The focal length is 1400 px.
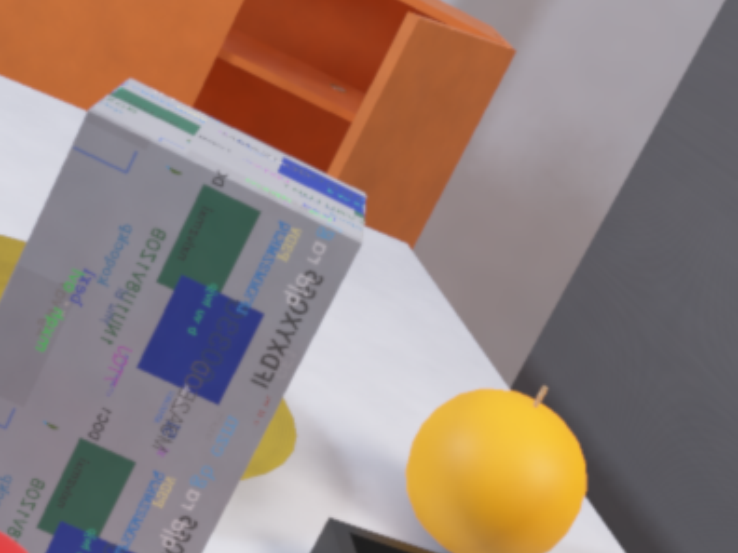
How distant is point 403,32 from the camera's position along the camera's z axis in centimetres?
147.0

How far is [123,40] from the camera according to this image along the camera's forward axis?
1.722 meters

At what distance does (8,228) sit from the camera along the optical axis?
763 mm

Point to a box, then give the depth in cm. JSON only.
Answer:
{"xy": [140, 347], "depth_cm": 41.1}

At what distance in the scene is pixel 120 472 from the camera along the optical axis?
16.59 inches

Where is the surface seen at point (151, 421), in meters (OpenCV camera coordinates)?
(-0.063, 0.042, 0.417)

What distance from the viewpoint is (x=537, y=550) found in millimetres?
624

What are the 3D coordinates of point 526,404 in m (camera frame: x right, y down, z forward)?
(0.071, 0.058, 0.634)

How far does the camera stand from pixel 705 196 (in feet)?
3.569

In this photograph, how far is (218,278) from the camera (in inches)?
15.94

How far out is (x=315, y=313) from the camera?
40.7 centimetres
